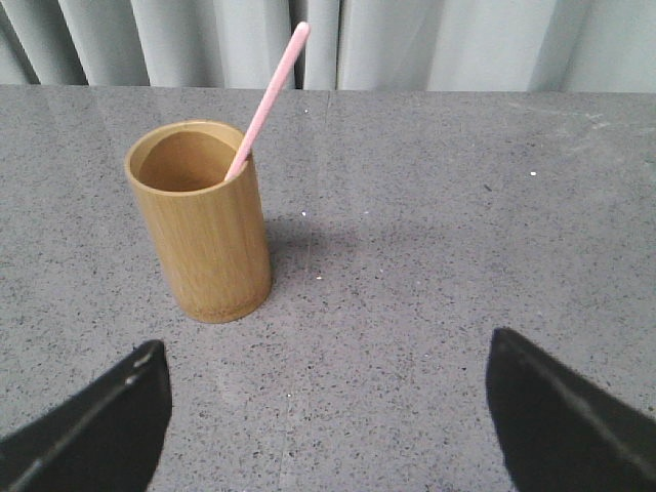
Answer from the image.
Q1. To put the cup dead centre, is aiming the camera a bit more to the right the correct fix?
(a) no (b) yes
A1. a

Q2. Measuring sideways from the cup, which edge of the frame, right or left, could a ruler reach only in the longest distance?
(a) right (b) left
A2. a

